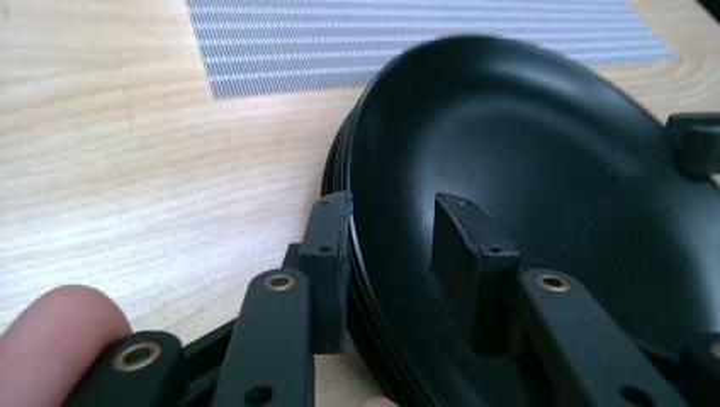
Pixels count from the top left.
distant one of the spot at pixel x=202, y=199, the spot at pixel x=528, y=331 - the spot at pixel x=202, y=199
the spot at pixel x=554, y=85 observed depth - 21.1 cm
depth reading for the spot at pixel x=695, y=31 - 43.0 cm
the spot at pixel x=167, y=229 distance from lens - 14.9 cm
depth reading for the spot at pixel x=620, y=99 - 21.1 cm
